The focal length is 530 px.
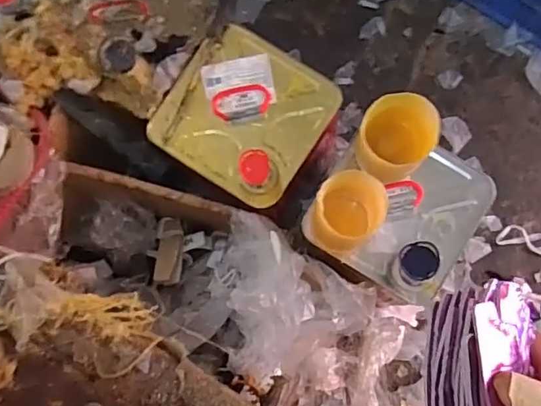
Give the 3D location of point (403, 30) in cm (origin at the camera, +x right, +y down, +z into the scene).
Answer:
(31.1, -39.1, 124.7)

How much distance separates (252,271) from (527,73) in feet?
2.700

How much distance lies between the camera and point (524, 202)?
1131 mm

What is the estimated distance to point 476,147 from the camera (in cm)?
120.7

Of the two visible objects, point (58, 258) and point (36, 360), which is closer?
point (36, 360)

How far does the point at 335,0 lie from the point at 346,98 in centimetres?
22.6

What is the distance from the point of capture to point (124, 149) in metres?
1.194

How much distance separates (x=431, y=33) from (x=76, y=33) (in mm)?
774

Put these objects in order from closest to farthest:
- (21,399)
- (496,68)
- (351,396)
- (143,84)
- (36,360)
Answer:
1. (21,399)
2. (36,360)
3. (351,396)
4. (143,84)
5. (496,68)

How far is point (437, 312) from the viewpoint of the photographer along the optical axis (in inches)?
12.37

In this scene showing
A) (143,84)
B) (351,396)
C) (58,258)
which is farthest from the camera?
(58,258)

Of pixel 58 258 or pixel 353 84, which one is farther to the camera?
pixel 353 84

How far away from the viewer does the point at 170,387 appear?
1.505ft

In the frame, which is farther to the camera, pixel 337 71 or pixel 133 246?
pixel 337 71

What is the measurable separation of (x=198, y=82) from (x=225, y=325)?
1.296 ft

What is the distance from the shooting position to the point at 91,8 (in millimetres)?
905

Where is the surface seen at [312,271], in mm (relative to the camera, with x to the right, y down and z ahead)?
(67, 109, 813)

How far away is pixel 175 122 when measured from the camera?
87.4cm

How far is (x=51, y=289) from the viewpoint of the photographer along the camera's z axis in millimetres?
468

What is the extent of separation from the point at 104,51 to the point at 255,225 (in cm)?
33.6

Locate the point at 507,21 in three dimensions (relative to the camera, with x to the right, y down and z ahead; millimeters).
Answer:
(552, -415, 1232)

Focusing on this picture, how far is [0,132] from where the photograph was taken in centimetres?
85.4

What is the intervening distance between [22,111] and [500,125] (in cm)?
96.2
